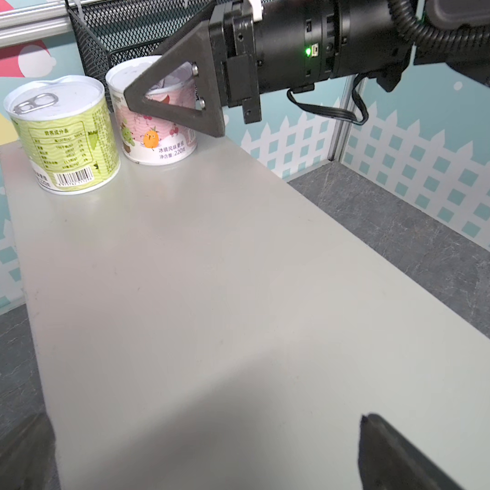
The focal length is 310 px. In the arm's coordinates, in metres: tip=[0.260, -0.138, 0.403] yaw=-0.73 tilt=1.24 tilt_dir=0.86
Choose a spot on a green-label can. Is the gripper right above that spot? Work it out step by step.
Green-label can: pixel (66, 134)
Going straight down, the gripper lands at: (207, 473)
Error right in the picture ≈ -0.097 m
Error up in the picture ≈ 0.191 m
Picture right, in the arm's axes = (cos(yaw), sin(yaw)) = (cos(-0.73), sin(-0.73)) = (0.745, -0.667)
Picture up, in the arm's axes = (-sin(yaw), cos(yaw)) = (0.667, 0.745)
Move = error right × picture right + error up × picture up = -0.097 × (0.745, -0.667) + 0.191 × (0.667, 0.745) = (0.055, 0.207) m
Goal = tip + move = (0.260, -0.138) + (0.055, 0.207) = (0.315, 0.069) m
Length of the move = √(0.055² + 0.207²) = 0.214 m
Lined up (within 0.02 m)? 0.214 ≥ 0.02, so no
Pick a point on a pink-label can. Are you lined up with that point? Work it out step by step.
Pink-label can: pixel (161, 145)
Going straight down, the gripper lands at: (207, 473)
Error right in the picture ≈ -0.033 m
Error up in the picture ≈ 0.226 m
Picture right, in the arm's axes = (cos(yaw), sin(yaw)) = (cos(-0.73), sin(-0.73)) = (0.745, -0.667)
Picture up, in the arm's axes = (-sin(yaw), cos(yaw)) = (0.667, 0.745)
Move = error right × picture right + error up × picture up = -0.033 × (0.745, -0.667) + 0.226 × (0.667, 0.745) = (0.126, 0.190) m
Goal = tip + move = (0.260, -0.138) + (0.126, 0.190) = (0.386, 0.052) m
Length of the move = √(0.126² + 0.190²) = 0.228 m
Lined up (within 0.02 m)? 0.228 ≥ 0.02, so no
